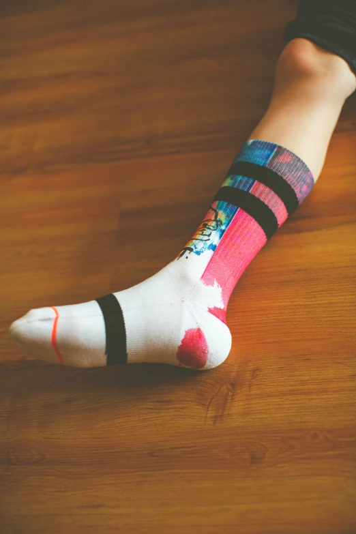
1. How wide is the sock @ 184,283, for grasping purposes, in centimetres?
11.5 cm
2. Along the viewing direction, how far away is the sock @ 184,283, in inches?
30.8 in
